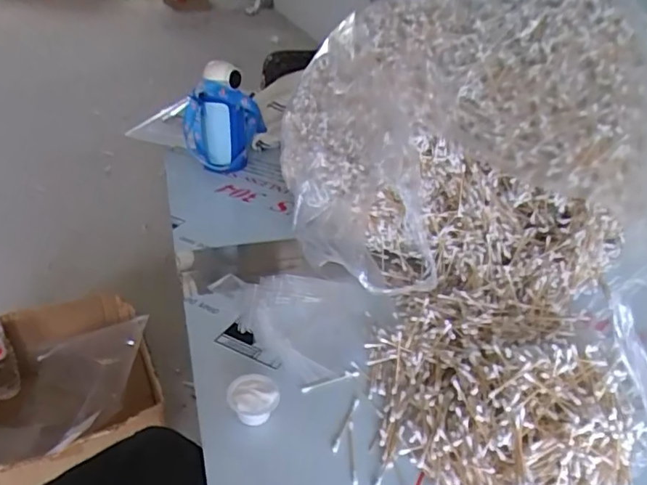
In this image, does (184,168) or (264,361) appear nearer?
(264,361)

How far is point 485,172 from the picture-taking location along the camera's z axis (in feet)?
2.467

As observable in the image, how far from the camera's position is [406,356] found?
0.609 metres

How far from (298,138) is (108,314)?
648 mm

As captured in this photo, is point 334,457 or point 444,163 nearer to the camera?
point 334,457

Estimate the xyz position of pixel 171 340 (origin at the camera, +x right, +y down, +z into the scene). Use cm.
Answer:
(-44.4, 28.6, 152.2)

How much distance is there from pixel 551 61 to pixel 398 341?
391 mm

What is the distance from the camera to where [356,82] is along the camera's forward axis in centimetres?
74.6

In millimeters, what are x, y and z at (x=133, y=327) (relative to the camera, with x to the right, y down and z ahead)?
(-414, 186, 1133)

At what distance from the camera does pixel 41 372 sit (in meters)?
1.107

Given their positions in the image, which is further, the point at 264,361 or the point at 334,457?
the point at 264,361

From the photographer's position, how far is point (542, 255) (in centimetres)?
70.7

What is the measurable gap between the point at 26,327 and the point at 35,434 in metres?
0.260

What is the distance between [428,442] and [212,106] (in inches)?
29.05

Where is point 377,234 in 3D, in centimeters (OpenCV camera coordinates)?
(7.8, -1.2, 79.4)

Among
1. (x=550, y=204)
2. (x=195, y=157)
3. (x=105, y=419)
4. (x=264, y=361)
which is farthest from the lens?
(x=195, y=157)

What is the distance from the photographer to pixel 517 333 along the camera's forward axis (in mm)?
674

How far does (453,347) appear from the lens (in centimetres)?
62.5

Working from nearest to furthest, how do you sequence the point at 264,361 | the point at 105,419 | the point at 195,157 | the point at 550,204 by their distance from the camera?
the point at 264,361 → the point at 550,204 → the point at 105,419 → the point at 195,157

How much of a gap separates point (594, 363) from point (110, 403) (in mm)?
832

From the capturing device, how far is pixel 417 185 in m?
0.704

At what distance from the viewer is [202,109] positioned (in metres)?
1.017

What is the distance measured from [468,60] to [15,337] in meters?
1.075
